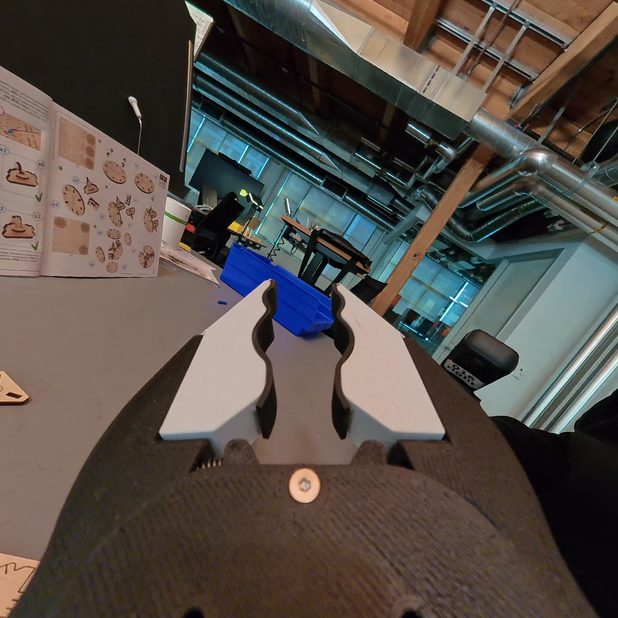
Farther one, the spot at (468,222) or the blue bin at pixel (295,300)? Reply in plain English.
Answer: The spot at (468,222) is the more distant one.
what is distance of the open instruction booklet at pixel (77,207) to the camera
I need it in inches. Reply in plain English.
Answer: Roughly 11.3 in from the viewpoint.
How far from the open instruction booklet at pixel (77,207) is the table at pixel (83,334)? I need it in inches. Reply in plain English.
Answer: Approximately 6.2 in.
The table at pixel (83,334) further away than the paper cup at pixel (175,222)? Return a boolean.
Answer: false
